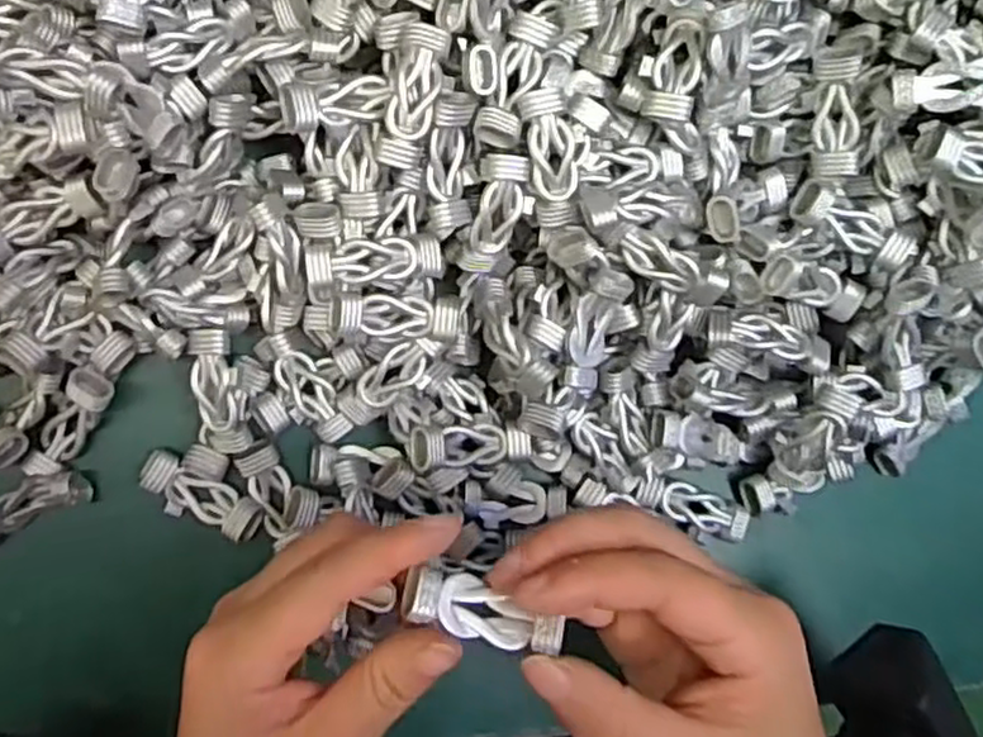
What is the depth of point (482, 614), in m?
0.221
